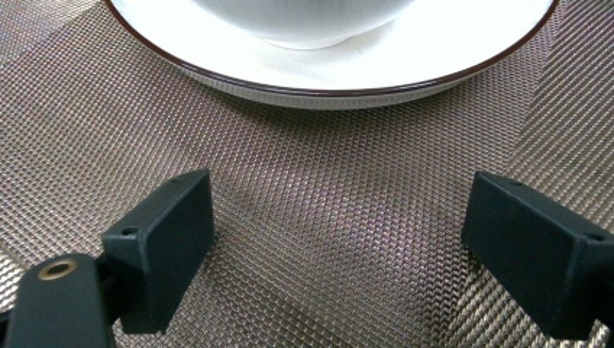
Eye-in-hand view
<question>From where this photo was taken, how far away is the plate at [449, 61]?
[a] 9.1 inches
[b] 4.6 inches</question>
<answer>b</answer>
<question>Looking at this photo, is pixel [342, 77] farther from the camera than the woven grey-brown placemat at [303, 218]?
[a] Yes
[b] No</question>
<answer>a</answer>
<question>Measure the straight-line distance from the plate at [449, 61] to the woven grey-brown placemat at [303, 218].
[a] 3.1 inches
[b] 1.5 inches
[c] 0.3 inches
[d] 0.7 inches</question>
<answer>a</answer>
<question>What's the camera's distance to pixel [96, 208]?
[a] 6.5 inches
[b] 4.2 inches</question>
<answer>b</answer>
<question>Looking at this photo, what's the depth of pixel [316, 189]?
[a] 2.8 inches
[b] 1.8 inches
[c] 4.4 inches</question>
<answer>c</answer>
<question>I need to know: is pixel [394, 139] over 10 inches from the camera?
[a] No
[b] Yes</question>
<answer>a</answer>
